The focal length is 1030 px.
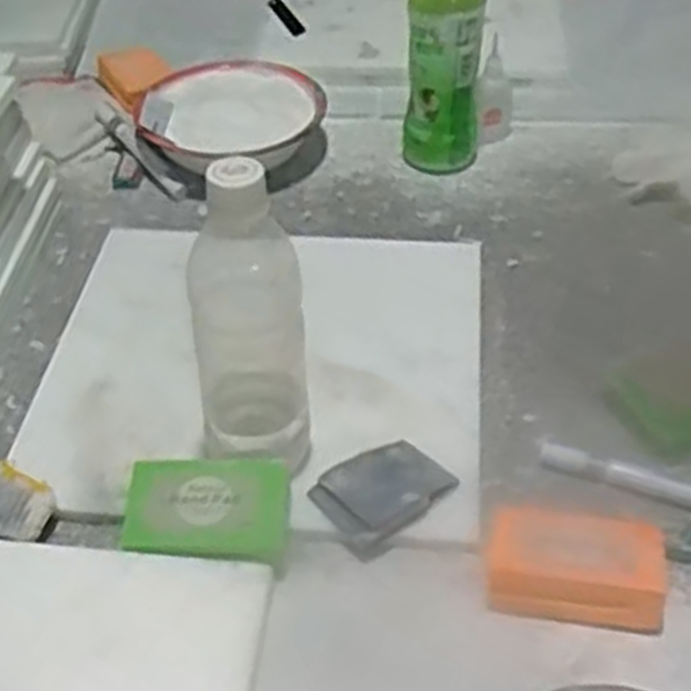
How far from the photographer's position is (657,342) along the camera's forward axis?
75.4 centimetres

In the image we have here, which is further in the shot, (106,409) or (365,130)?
(365,130)

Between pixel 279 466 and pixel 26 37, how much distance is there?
603 mm

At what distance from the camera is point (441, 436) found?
67.5 centimetres

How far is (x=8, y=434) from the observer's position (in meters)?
0.67

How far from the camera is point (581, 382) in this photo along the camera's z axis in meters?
0.72

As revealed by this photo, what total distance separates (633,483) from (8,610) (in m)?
0.38

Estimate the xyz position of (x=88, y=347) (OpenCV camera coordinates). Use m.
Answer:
(-0.183, 0.002, 0.728)

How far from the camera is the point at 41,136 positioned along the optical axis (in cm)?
95.1

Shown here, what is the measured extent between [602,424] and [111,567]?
33.2 centimetres

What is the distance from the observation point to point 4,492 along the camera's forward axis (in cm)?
61.3

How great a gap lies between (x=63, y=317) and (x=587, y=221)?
431 millimetres

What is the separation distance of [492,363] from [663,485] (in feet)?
0.48

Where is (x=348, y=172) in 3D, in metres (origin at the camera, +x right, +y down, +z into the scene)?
(0.002, -0.149, 0.909)

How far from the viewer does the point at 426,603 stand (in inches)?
22.77

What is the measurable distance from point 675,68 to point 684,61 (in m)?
0.02

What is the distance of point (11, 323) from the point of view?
752 mm

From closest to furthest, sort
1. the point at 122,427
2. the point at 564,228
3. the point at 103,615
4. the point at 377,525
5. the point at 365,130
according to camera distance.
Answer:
the point at 103,615, the point at 377,525, the point at 122,427, the point at 564,228, the point at 365,130

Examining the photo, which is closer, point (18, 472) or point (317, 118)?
point (18, 472)

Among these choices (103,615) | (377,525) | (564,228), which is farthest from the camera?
(564,228)

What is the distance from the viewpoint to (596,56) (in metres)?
1.05

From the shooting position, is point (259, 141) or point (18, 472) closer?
point (18, 472)

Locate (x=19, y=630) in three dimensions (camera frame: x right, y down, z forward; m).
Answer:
(-0.176, 0.154, 0.542)
